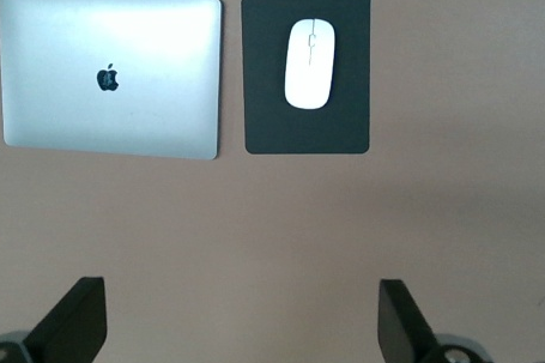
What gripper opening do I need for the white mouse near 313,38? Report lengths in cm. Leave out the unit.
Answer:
5.9
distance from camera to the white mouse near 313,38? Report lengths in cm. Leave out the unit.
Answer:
58.2
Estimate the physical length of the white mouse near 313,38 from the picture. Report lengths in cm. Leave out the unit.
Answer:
11.3
